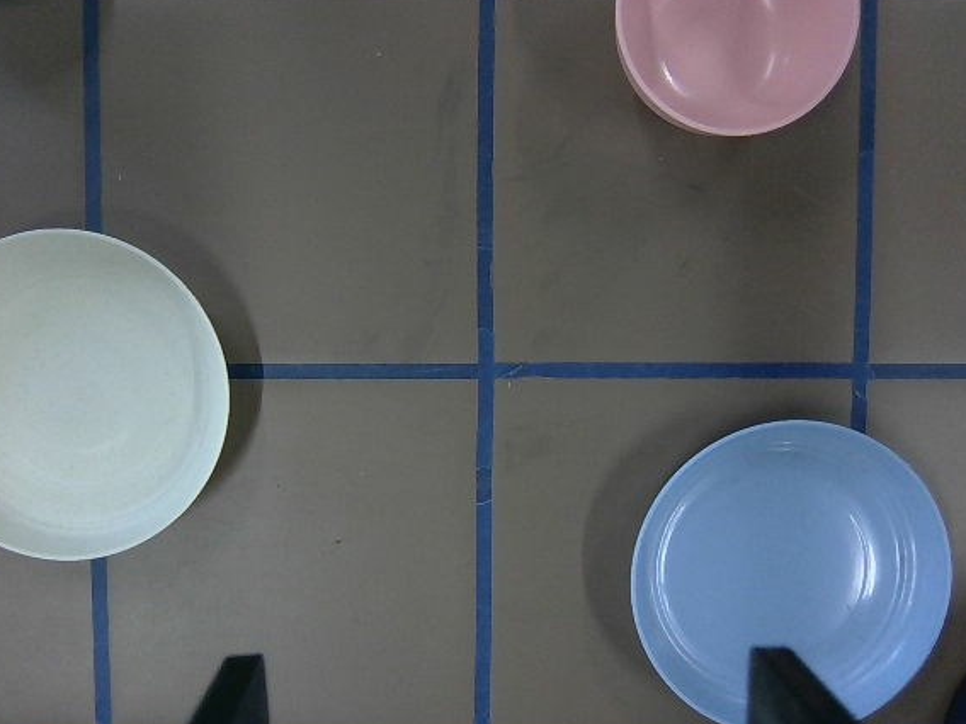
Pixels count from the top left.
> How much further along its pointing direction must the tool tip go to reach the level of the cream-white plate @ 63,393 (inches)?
13.3
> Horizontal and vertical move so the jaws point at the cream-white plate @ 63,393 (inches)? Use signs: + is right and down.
(-9.9, -0.6)
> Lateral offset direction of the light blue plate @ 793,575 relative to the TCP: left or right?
right
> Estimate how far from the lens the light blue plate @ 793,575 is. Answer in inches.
20.1
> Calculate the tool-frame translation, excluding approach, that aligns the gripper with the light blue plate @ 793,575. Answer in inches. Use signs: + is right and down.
(8.4, 4.1)
